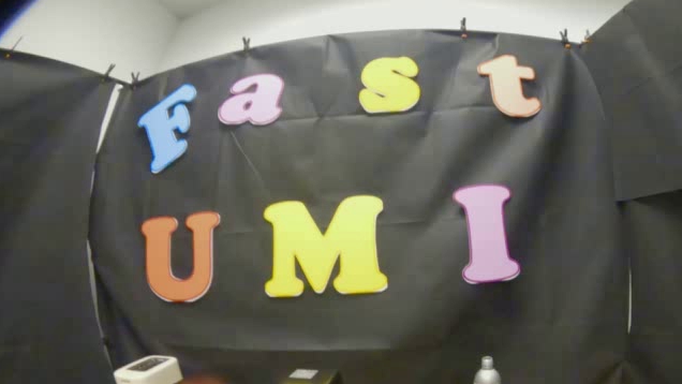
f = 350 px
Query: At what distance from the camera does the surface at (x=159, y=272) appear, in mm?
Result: around 991 millimetres
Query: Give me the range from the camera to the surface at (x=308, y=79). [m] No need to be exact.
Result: around 1.12 metres
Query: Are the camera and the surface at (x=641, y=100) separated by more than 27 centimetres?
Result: yep
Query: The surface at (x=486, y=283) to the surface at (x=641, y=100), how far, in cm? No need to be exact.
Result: around 77 centimetres
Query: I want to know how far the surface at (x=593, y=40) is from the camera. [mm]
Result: around 885 millimetres
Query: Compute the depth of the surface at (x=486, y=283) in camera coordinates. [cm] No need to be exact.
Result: around 84 centimetres
